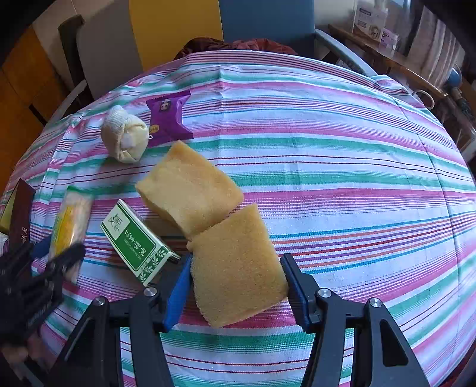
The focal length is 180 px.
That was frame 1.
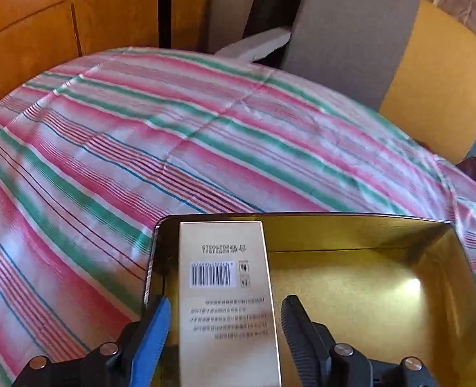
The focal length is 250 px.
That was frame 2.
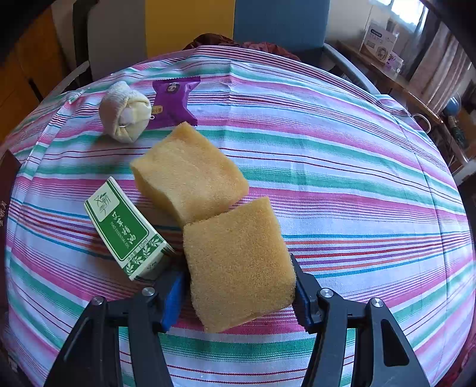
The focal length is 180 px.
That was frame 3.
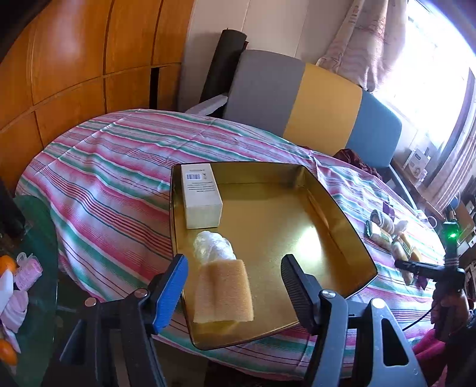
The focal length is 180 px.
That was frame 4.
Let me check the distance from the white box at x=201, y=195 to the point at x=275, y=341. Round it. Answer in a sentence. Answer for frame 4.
A string stretched from the white box at x=201, y=195 to the point at x=275, y=341 would measure 22 cm.
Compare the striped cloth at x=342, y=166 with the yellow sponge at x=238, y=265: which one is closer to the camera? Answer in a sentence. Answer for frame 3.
In the comparison between the striped cloth at x=342, y=166 and the yellow sponge at x=238, y=265, the closer to the camera is the yellow sponge.
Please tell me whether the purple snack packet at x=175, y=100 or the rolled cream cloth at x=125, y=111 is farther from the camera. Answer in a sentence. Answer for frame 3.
In terms of distance to the camera, between the purple snack packet at x=175, y=100 and the rolled cream cloth at x=125, y=111 the larger belongs to the purple snack packet.
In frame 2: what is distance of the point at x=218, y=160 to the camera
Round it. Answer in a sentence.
Looking through the camera, the point at x=218, y=160 is about 26 cm away.
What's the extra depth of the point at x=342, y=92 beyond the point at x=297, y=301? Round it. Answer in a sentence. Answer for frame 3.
The extra depth of the point at x=342, y=92 over the point at x=297, y=301 is 15 cm.
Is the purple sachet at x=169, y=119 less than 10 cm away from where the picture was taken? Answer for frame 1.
no
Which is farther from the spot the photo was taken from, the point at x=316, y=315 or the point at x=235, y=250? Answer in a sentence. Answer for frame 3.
Ranking the point at x=316, y=315 and the point at x=235, y=250 by depth, the farther comes out as the point at x=235, y=250.
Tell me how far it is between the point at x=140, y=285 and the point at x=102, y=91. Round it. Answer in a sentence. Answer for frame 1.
The point at x=140, y=285 and the point at x=102, y=91 sit about 105 cm from each other.
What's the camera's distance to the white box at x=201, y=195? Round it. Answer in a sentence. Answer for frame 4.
Along the camera's viewing axis, the white box at x=201, y=195 is 25 cm out.
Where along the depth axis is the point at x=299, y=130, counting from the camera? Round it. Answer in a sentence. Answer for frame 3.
The z-distance from the camera to the point at x=299, y=130 is 18 cm.
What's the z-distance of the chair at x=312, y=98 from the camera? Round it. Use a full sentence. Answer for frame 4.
The camera's distance to the chair at x=312, y=98 comes out to 82 cm.
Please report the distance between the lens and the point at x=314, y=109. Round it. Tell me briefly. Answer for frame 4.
The point at x=314, y=109 sits 85 cm from the camera.
